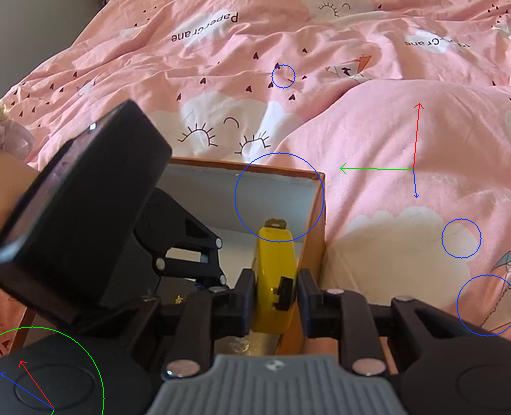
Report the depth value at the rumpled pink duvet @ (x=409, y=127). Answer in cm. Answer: 30.2
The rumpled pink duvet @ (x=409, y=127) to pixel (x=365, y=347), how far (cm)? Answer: 30.0
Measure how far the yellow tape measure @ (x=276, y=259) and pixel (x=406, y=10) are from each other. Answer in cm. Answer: 84.4
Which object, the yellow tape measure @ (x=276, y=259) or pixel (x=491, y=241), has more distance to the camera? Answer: pixel (x=491, y=241)
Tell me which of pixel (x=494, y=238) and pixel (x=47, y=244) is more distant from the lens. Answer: pixel (x=494, y=238)
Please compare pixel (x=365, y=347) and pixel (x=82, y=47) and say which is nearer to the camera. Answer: pixel (x=365, y=347)
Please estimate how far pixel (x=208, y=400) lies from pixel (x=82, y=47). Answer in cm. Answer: 92.0
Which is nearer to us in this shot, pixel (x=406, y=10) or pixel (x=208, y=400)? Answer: pixel (x=208, y=400)
